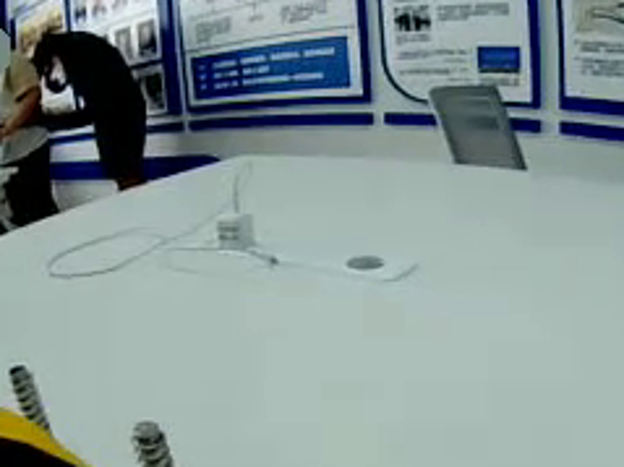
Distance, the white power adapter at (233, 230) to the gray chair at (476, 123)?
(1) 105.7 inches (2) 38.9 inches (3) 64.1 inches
(2) 38.9 inches
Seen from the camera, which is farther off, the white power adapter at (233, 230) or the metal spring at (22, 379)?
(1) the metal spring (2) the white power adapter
(2) the white power adapter
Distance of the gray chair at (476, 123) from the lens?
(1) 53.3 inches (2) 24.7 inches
(1) 53.3 inches
